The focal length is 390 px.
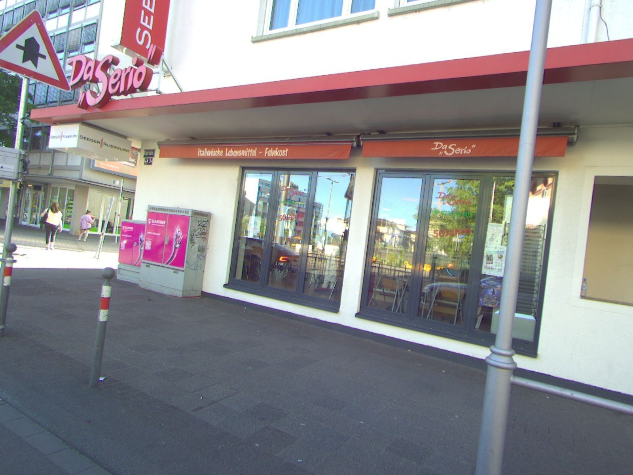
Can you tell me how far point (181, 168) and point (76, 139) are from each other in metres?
2.19

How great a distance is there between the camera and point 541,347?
489 centimetres

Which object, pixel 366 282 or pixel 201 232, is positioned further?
pixel 201 232

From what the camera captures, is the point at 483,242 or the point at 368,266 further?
the point at 368,266

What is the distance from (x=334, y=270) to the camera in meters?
8.57

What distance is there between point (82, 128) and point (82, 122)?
0.61ft

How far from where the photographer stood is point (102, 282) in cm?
893

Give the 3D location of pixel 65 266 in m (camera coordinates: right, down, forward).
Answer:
(-6.76, 0.77, 10.91)

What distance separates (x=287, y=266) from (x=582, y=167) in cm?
785

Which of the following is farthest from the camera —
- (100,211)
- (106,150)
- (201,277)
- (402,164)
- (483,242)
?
(100,211)

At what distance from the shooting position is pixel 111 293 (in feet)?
25.3

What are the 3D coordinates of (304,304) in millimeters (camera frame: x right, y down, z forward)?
(-210, 1144, 6842)

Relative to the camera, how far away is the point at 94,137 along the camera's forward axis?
9089mm

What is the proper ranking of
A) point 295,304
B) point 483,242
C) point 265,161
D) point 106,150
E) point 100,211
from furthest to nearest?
point 100,211 > point 106,150 > point 265,161 > point 295,304 > point 483,242

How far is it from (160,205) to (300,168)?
12.9 feet

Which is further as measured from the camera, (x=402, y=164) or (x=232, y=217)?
(x=232, y=217)

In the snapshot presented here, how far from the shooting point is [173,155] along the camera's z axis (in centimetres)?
855

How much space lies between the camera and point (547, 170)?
5.06 metres

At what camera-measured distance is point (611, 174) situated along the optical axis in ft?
15.4

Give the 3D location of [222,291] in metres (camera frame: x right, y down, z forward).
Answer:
(-1.90, 1.07, 8.04)

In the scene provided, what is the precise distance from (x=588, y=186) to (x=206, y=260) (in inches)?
270

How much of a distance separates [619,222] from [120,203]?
32.3 metres

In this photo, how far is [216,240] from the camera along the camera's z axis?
8234 millimetres
